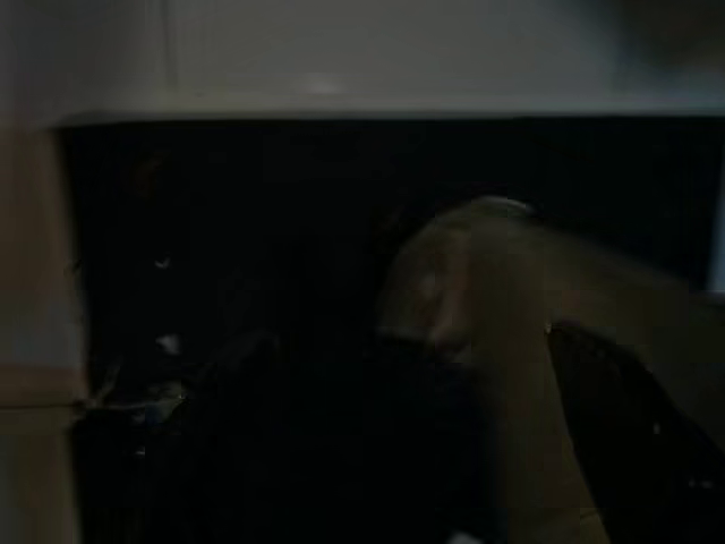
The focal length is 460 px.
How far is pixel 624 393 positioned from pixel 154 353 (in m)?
0.650

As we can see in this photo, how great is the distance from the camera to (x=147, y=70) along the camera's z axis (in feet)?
1.826

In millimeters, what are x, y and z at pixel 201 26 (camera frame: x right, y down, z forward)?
(-198, -291, 548)

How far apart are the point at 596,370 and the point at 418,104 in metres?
0.552

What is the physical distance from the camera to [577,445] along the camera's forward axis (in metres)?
0.093

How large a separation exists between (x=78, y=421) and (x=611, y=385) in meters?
0.738

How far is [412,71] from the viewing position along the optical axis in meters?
0.578

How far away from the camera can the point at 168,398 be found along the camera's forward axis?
2.124 feet

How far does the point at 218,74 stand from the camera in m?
0.562

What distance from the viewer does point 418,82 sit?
58.1cm

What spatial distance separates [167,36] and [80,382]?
0.464m

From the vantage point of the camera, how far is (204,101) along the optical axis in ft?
1.867

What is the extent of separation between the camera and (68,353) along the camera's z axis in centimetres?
61.3

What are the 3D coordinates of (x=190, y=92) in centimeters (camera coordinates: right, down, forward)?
(-21.6, -21.9, 56.6)

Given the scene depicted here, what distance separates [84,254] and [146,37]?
278 mm

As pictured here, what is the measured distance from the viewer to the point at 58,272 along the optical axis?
585 mm

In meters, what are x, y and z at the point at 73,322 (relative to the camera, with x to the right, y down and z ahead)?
(-0.387, 0.068, 0.604)
